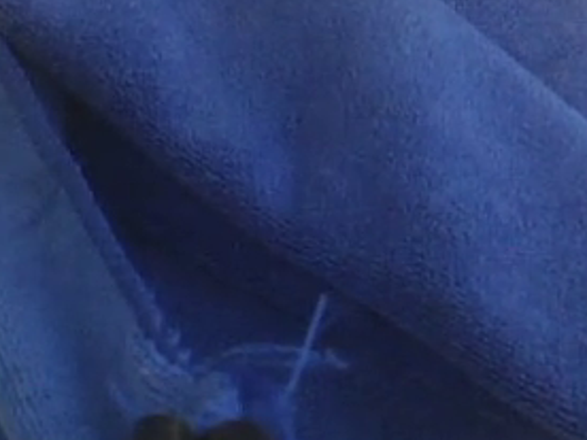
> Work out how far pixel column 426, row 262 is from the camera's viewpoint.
218 mm
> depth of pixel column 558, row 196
224 mm
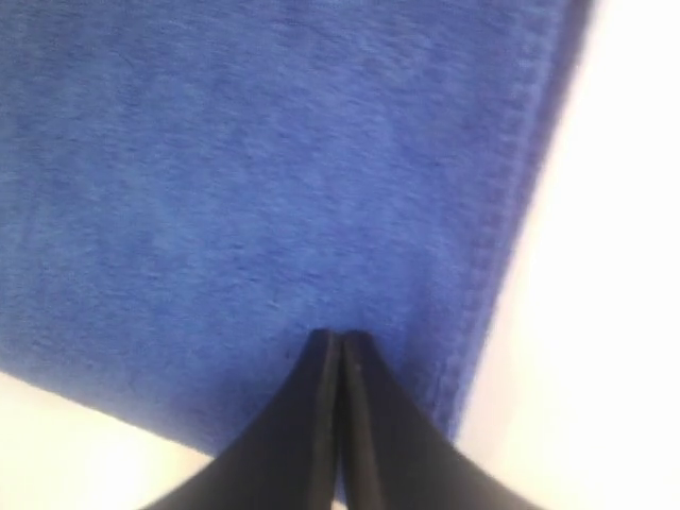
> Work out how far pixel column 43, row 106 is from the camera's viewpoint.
140 mm
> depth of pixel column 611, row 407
116 mm
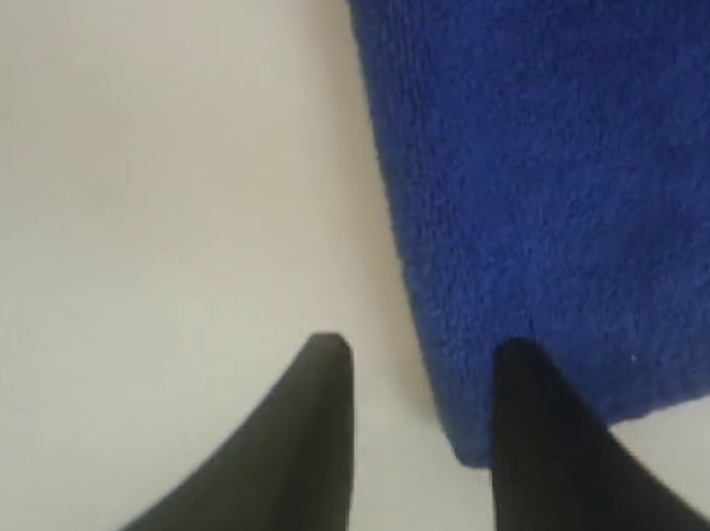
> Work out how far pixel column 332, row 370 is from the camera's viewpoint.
105 mm
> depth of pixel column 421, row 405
173 mm
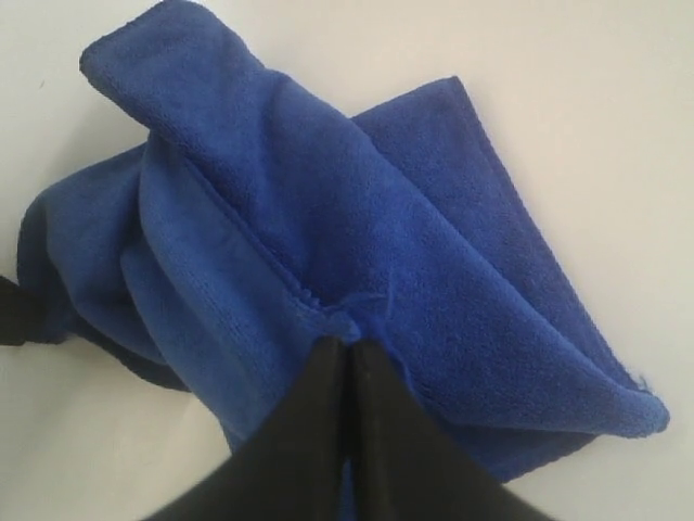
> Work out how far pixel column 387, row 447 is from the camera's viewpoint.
75 mm
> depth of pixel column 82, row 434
254 mm
